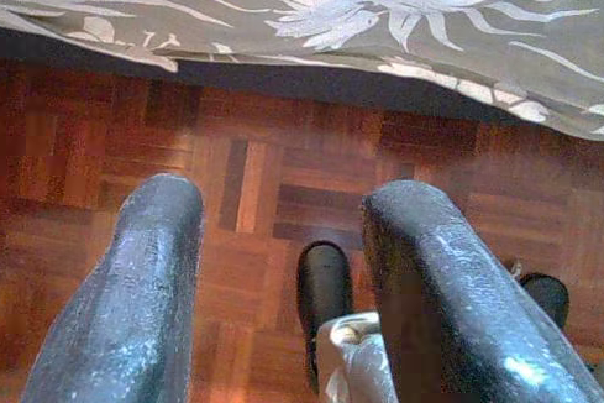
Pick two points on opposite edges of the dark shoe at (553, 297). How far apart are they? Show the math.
Actual size ≈ 6.1 cm
Opposite edges: (533, 275), (567, 313)
Apparent size = √((567 - 533)² + (313 - 275)²) = 51 px
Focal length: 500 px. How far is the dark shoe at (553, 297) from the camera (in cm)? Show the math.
Distance = focal length · actual size / apparent size = 500 · 6.1 / 51 = 59.8 cm
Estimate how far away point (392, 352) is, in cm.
9.1
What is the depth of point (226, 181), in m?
0.699
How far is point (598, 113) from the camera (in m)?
0.382
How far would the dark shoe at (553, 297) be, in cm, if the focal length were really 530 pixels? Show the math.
Distance = focal length · actual size / apparent size = 530 · 6.1 / 51 = 63.4 cm
